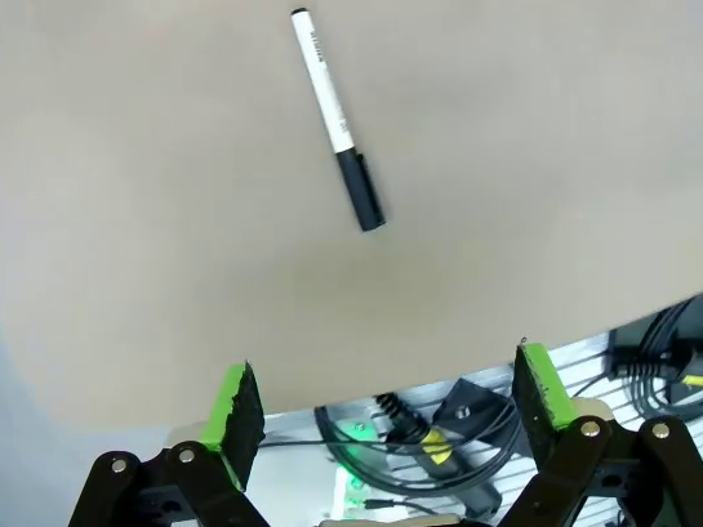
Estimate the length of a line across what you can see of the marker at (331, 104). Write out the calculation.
Real size ≈ 13.9 cm
Opposite edges: (298, 10), (375, 229)
Size in pixels = √((375 − 298)² + (229 − 10)²) = 232 px
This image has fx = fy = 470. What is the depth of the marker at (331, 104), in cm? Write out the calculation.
Depth = focal length × real size ÷ size in pixels = 470 × 13.9 ÷ 232 = 28.2 cm
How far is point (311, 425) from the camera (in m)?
0.49
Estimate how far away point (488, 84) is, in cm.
26.0
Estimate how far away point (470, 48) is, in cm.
25.6
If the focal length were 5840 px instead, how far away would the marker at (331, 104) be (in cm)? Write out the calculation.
Depth = focal length × real size ÷ size in pixels = 5840 × 13.9 ÷ 232 = 349.9 cm
